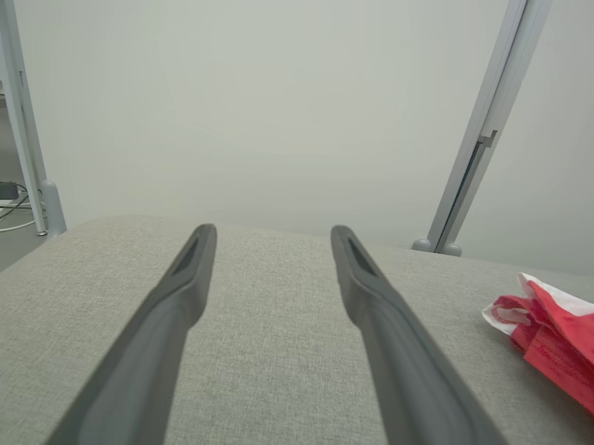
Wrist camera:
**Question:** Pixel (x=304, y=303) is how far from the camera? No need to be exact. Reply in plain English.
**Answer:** Maybe 11 inches.

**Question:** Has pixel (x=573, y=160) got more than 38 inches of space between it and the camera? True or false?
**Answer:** False

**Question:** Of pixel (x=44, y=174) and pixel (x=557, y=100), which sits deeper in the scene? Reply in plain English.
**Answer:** Pixel (x=44, y=174) is further.

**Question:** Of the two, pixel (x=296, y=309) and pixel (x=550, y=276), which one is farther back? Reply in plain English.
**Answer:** Probably pixel (x=550, y=276).

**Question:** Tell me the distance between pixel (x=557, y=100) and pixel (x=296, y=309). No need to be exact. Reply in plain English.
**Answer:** About 25 inches.

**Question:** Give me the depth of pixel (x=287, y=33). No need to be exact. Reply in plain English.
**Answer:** The depth is 22 inches.

